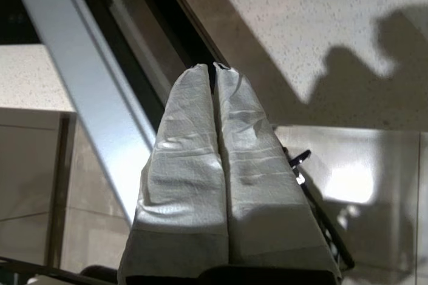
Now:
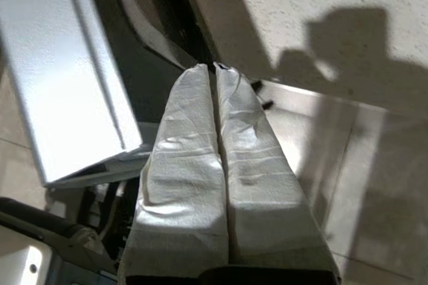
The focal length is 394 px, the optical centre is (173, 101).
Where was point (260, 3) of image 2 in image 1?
[287, 59]
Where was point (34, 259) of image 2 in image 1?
out of view
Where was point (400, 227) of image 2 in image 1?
out of view
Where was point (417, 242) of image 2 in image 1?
out of view
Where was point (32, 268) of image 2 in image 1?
out of view
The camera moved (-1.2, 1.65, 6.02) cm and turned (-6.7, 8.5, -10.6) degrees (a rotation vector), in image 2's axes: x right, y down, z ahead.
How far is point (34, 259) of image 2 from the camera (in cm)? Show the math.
Match in image 1: out of view, so can't triangulate
Depth by eye ~ 44.7 cm
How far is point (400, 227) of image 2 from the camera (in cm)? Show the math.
Match in image 1: out of view, so can't triangulate
Depth by eye ~ 33.8 cm
